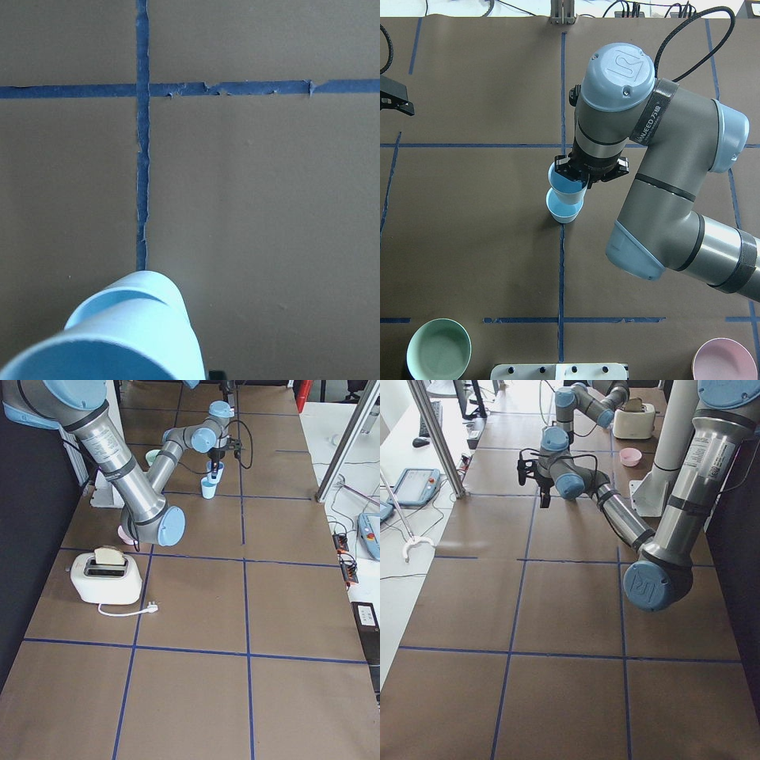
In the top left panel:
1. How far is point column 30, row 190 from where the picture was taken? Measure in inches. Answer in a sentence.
The camera is separated from point column 30, row 190 by 11.7 in.
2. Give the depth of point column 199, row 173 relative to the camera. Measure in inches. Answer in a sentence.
Point column 199, row 173 lies at roughly 11.5 in from the camera.
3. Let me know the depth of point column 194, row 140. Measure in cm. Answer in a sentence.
Measured from the camera, point column 194, row 140 is 29.2 cm away.
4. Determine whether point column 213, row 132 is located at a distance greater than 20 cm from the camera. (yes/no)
yes
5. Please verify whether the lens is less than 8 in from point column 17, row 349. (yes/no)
no
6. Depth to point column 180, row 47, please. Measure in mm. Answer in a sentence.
From the lens, point column 180, row 47 is about 289 mm away.
